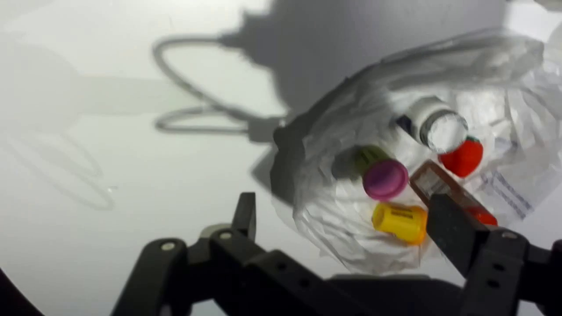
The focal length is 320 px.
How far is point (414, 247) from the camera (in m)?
0.429
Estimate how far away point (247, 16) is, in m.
0.313
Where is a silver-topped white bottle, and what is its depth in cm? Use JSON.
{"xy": [439, 127], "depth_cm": 30.1}
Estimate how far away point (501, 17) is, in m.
0.336
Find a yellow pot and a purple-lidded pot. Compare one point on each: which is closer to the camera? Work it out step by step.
Yellow pot: pixel (400, 221), depth ≈ 40.8 cm
Purple-lidded pot: pixel (385, 178), depth ≈ 35.7 cm
Depths: 35.7 < 40.8
Closer: purple-lidded pot
